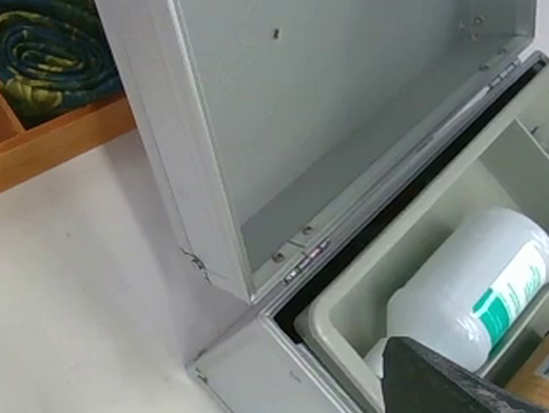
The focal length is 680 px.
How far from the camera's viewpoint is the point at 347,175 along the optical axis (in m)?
0.340

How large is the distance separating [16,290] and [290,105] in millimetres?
180

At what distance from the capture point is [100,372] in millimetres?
363

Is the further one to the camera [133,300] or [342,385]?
[133,300]

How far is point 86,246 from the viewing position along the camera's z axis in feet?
1.276

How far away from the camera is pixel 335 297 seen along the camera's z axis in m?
0.267

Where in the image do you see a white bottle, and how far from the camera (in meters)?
(473, 284), 0.283 meters

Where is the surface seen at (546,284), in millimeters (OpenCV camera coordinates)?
(117, 35, 309)

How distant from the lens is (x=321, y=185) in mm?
335

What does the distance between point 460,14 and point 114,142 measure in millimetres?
219

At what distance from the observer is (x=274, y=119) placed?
0.318m

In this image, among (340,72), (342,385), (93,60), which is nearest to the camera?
(342,385)

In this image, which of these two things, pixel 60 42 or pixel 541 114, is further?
pixel 60 42

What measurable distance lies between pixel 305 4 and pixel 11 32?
0.572 feet

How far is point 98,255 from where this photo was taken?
1.278ft

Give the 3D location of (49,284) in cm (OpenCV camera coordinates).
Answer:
(-12.7, 4.4, 37.1)

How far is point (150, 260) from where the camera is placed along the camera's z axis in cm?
40.1

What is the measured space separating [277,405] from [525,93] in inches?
7.41
